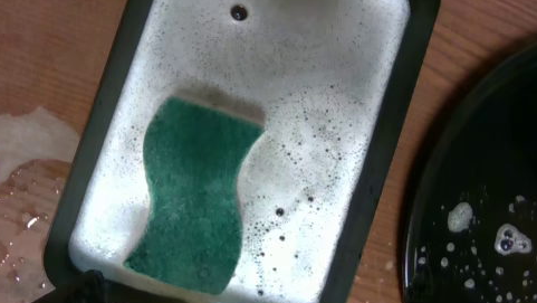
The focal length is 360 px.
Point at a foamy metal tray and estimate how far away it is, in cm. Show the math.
Location: (307, 67)
Opposite edges: (102, 82), (386, 172)
Apparent span = sqrt((386 - 102)**2 + (172 - 82)**2) = 298 px
Real span ~ 19.9 cm
Distance from the camera = focal length * real span / apparent span = 360 * 19.9 / 298 = 24.0 cm
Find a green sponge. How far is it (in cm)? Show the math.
Location: (199, 141)
Opposite edges: (176, 285), (207, 109)
Apparent span = sqrt((207 - 176)**2 + (285 - 109)**2) = 179 px
Real span ~ 12.0 cm
Distance from the camera = focal length * real span / apparent span = 360 * 12.0 / 179 = 24.1 cm
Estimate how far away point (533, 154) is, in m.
0.289
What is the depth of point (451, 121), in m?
0.271
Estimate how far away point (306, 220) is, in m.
0.255
